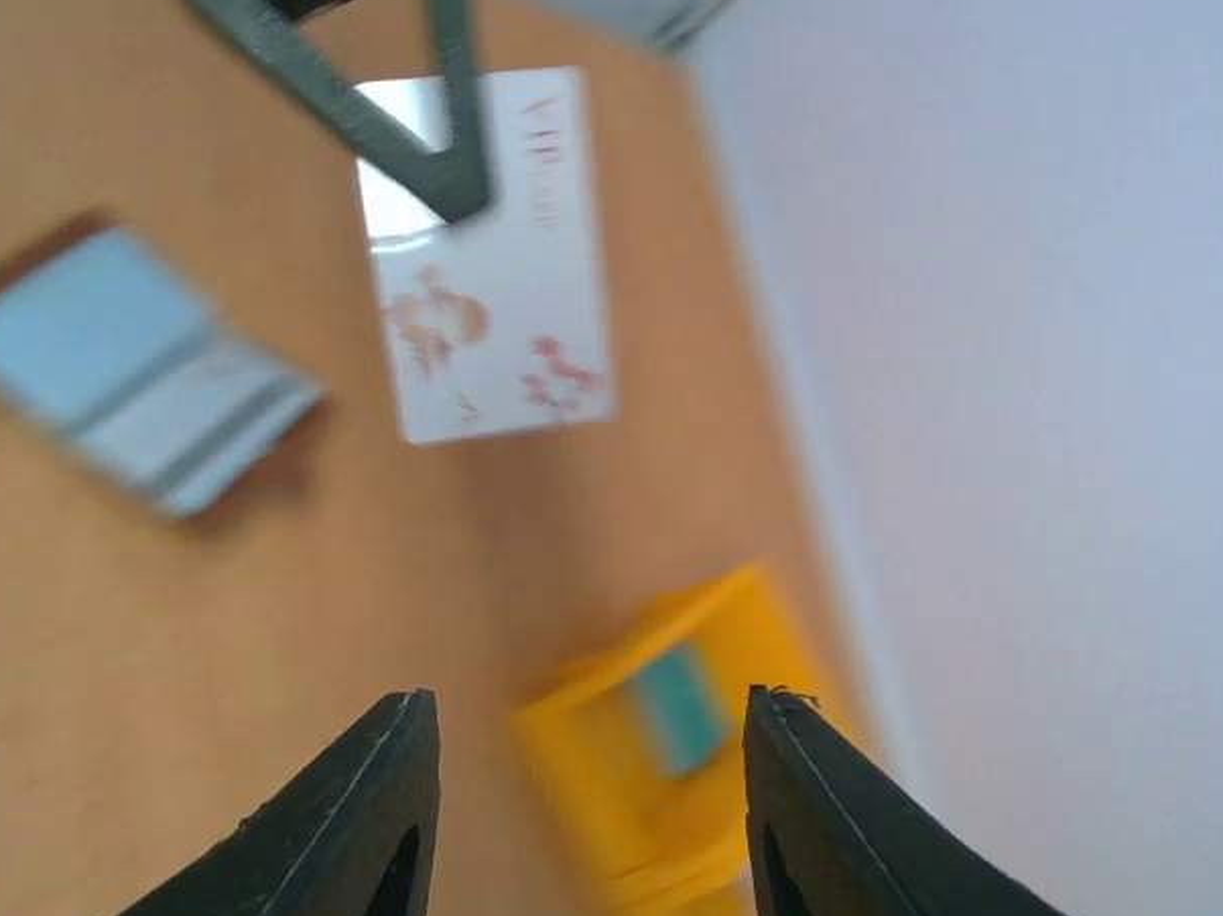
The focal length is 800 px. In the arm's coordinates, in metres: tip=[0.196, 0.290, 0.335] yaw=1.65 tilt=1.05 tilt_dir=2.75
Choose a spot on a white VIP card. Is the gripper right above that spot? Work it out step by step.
White VIP card: at (494, 297)
Going straight down, the gripper lands at: (103, 782)
Offset right in the picture: about 0.019 m
Offset up in the picture: about 0.106 m
Picture right, in the arm's axes = (cos(yaw), sin(yaw)) = (cos(1.65), sin(1.65)) = (-0.079, 0.997)
Picture up, in the arm's axes = (-sin(yaw), cos(yaw)) = (-0.997, -0.079)
Move = offset right * picture right + offset up * picture up = 0.019 * (-0.079, 0.997) + 0.106 * (-0.997, -0.079) = (-0.107, 0.011) m
Goal = tip + move = (0.196, 0.290) + (-0.107, 0.011) = (0.089, 0.301) m
Distance to move = sqrt((-0.107)^2 + 0.011^2) = 0.108 m
Lined up (within 0.02 m)? 0.108 >= 0.02, so no
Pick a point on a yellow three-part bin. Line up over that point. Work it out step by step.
Yellow three-part bin: at (657, 831)
Going straight down, the gripper lands at: (103, 782)
Offset right in the picture: about 0.290 m
Offset up in the picture: about -0.019 m
Picture right, in the arm's axes = (cos(yaw), sin(yaw)) = (cos(1.65), sin(1.65)) = (-0.079, 0.997)
Picture up, in the arm's axes = (-sin(yaw), cos(yaw)) = (-0.997, -0.079)
Move = offset right * picture right + offset up * picture up = 0.290 * (-0.079, 0.997) + (-0.019) * (-0.997, -0.079) = (-0.004, 0.291) m
Goal = tip + move = (0.196, 0.290) + (-0.004, 0.291) = (0.192, 0.581) m
Distance to move = sqrt((-0.004)^2 + 0.291^2) = 0.291 m
Lined up already (within 0.02 m)? 0.291 >= 0.02, so no
